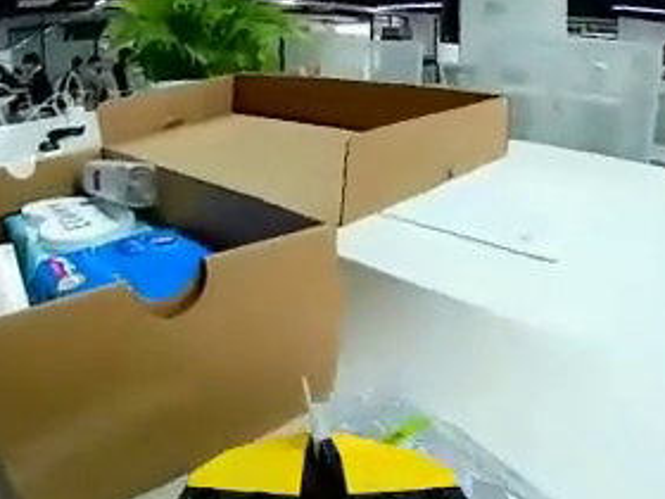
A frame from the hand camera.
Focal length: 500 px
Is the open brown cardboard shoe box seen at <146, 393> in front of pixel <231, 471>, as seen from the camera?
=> no
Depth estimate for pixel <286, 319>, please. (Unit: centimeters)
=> 20.3
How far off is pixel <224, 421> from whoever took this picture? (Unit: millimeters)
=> 195
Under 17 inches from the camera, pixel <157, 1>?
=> no
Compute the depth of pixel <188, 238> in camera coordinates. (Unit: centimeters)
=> 30.3
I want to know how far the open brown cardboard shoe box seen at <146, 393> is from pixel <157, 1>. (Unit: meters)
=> 0.822
